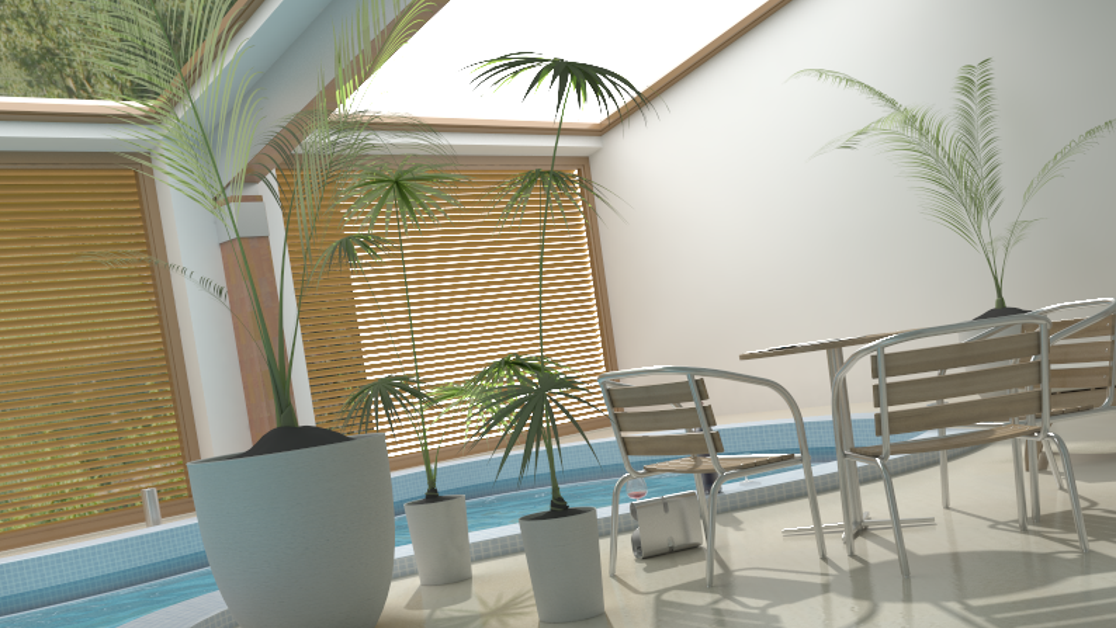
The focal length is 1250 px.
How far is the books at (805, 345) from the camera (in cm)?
468.5
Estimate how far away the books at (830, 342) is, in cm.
460.6
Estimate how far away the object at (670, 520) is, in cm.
484.8
